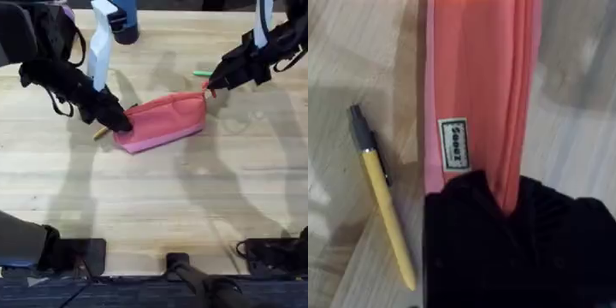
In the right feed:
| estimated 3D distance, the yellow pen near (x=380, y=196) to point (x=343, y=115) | 6cm |
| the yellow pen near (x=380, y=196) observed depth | 22cm |
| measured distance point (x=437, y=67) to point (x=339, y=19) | 8cm |
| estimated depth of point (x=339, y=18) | 21cm |
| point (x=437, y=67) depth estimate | 21cm |
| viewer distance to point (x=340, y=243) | 21cm |
